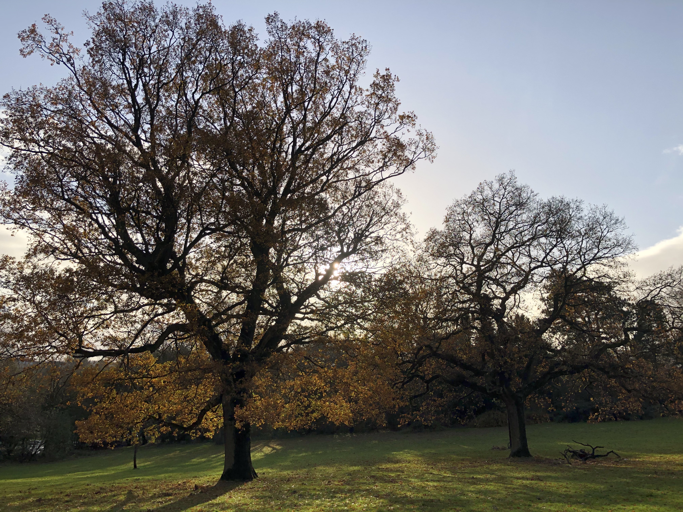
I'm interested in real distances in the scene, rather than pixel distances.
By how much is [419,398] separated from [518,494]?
23869mm

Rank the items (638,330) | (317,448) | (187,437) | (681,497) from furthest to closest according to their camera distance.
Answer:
(187,437), (317,448), (638,330), (681,497)

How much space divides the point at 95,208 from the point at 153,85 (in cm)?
538

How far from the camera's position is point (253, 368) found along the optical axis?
1449 centimetres

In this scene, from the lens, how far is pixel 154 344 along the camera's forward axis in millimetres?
15109

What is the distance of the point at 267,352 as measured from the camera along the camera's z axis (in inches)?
636

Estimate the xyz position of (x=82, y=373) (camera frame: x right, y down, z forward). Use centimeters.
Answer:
(-849, 386, 1491)

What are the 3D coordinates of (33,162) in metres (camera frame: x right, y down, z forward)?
(-9.90, -3.02, 14.61)

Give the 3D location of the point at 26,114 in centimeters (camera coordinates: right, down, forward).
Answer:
(-1015, -458, 1465)

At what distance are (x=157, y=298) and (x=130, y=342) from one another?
1.59m

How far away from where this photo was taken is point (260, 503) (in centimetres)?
1281

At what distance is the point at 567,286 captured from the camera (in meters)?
20.9

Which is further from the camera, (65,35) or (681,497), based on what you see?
(65,35)

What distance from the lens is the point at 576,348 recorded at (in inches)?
824

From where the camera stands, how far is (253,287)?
16.1 meters

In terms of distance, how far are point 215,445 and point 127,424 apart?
40.5 m

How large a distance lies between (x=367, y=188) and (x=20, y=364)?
36833 mm

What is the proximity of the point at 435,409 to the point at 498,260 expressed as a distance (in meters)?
8.38

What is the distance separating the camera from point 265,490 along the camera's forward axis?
15102 millimetres

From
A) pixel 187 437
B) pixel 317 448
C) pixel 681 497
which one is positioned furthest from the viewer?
pixel 187 437

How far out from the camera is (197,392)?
669 inches

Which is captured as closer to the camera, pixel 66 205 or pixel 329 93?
pixel 66 205

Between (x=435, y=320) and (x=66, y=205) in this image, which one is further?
(x=435, y=320)
